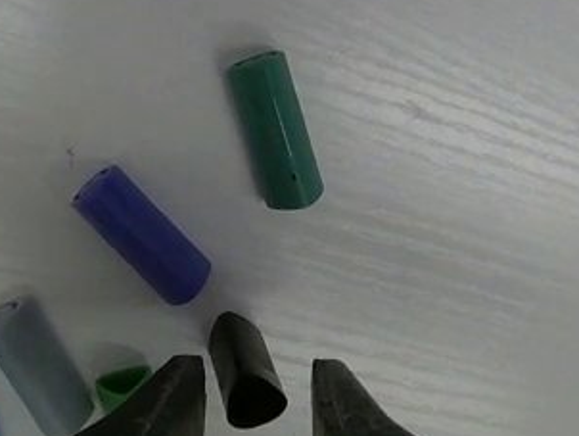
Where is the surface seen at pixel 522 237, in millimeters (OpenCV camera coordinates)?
(55, 5, 177)

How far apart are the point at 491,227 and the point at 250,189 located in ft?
0.189

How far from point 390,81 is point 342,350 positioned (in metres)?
0.062

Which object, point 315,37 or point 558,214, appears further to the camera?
point 558,214

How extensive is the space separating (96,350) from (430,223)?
3.13 inches

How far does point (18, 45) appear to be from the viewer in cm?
14.3

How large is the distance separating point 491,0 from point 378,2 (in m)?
0.024

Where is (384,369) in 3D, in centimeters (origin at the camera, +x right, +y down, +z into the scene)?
(2.3, 3.7, 17.9)

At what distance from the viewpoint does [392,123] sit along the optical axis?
0.162 m

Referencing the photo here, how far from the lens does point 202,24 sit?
14.9cm

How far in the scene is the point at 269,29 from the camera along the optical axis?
15.2 cm

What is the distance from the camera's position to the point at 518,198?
0.174 metres

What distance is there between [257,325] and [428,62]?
0.068 metres

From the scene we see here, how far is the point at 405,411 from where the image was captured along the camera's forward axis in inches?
7.22

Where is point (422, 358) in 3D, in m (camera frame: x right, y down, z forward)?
(0.032, 0.034, 0.180)

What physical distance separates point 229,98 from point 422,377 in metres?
0.082

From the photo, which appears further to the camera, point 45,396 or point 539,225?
point 539,225

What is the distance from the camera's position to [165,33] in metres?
0.148

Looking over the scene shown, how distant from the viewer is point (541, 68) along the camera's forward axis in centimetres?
16.6

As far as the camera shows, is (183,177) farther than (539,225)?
No

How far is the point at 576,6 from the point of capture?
0.537 feet
